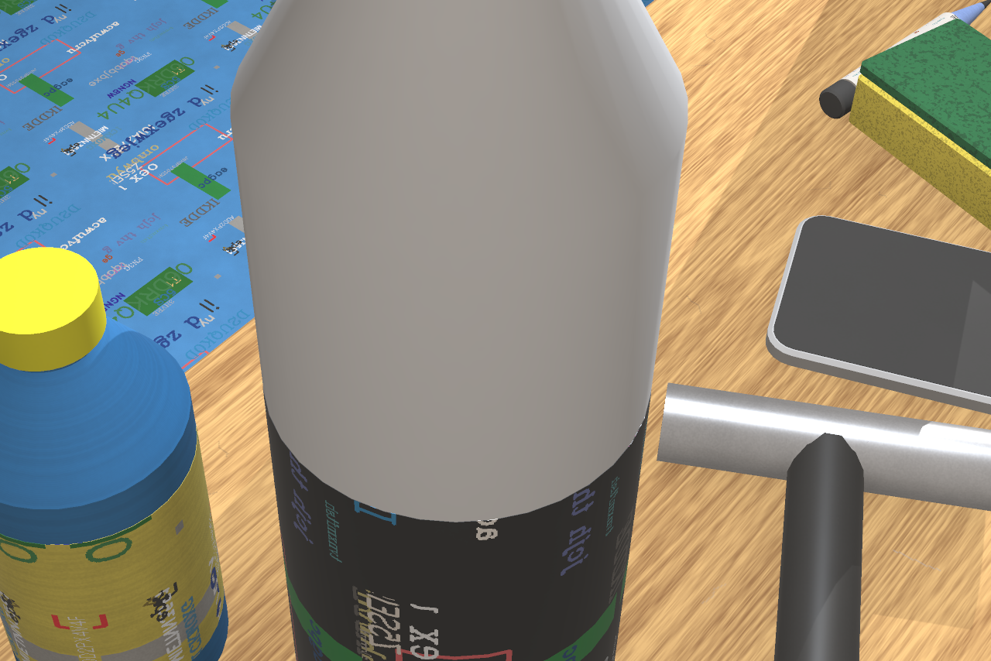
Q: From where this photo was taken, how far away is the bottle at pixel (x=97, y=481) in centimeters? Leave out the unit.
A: 40.5
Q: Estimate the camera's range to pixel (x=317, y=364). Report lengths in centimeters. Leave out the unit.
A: 31.8
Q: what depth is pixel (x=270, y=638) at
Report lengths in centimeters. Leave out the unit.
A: 50.0
